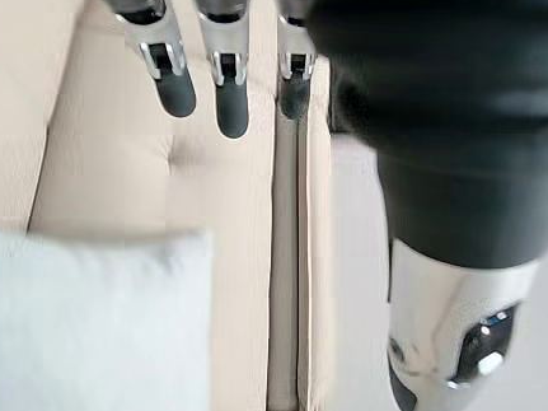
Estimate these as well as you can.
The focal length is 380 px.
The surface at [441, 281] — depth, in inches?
About 2.8 inches.

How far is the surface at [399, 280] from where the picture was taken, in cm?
It's 8.2 centimeters away.

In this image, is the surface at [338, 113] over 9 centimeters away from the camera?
No.

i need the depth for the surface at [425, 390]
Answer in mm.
114 millimeters.

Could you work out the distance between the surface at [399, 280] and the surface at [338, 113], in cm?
Roughly 3.9 centimeters.

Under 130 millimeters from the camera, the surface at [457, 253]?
Yes.

